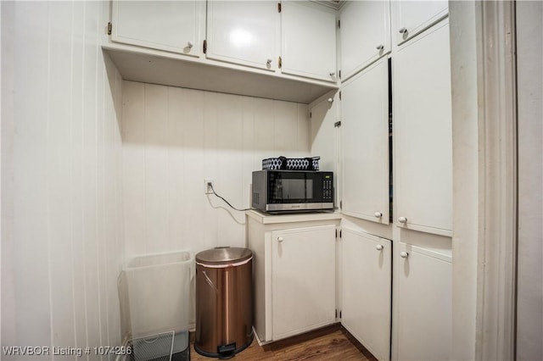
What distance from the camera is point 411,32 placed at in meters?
1.07

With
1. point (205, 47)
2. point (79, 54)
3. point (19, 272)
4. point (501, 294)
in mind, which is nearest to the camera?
point (501, 294)

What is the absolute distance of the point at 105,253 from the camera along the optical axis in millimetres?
1130

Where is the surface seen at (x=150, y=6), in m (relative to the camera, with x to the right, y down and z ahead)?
(-0.66, -0.96, 1.19)

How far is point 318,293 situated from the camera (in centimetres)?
151

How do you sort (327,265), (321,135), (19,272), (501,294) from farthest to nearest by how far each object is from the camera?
1. (321,135)
2. (327,265)
3. (19,272)
4. (501,294)

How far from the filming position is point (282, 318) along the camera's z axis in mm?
1428

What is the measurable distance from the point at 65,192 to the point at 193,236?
3.29 feet

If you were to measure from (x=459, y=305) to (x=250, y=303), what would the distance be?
52.4 inches

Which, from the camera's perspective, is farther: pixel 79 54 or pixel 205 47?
pixel 205 47

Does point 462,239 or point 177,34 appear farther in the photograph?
point 177,34

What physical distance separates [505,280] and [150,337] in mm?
1814

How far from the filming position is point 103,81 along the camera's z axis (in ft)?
3.69

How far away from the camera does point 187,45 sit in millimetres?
1250

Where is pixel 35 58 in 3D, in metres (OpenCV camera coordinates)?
(-0.64, -0.33, 0.59)

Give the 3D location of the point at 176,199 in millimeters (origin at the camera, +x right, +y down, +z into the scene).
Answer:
(-707, 143, 1627)

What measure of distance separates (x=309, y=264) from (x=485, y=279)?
116 cm

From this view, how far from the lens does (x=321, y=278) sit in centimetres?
152

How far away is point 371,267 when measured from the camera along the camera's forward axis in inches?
51.9

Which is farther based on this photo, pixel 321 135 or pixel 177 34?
pixel 321 135

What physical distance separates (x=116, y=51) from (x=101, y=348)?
149cm

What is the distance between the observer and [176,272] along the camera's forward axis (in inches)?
58.5

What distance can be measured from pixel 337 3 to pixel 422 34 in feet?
2.84
